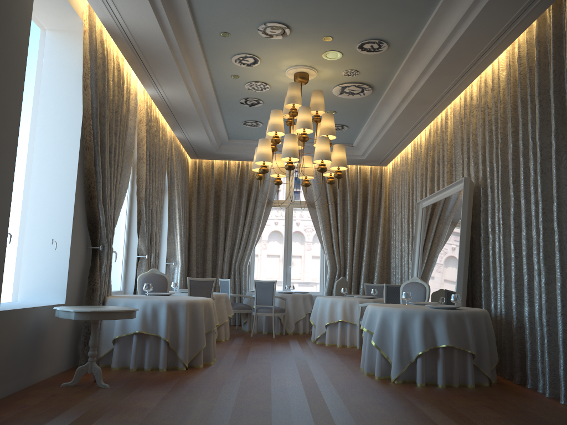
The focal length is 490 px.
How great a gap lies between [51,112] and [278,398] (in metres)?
4.22

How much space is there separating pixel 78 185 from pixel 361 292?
779 cm

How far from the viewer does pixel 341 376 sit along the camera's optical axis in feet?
19.2

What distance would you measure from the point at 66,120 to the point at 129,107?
1.58 m

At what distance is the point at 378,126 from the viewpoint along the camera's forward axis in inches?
385

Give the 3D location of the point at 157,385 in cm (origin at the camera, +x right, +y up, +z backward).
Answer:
(-128, -177, -500)

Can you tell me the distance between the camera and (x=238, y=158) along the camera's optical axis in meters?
12.1

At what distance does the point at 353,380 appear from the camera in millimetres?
5607

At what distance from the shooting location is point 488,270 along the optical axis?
22.1 feet

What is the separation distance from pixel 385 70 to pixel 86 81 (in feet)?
14.0

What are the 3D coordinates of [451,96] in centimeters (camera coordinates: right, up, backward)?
(264, 183, -773)

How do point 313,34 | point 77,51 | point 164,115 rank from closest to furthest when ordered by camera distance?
point 77,51 → point 313,34 → point 164,115

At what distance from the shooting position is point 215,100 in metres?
8.83

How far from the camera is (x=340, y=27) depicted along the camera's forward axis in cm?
626

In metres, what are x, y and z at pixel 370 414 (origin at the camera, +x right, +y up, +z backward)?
(0.74, -1.72, -4.16)

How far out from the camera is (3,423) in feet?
11.8

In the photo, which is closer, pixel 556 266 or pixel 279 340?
pixel 556 266

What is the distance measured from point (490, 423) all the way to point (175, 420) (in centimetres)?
254

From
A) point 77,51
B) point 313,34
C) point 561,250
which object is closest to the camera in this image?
point 561,250

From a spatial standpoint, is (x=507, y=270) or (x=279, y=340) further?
(x=279, y=340)

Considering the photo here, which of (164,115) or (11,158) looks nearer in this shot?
(11,158)

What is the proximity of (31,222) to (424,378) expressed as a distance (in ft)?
15.8

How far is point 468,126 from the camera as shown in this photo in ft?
24.8
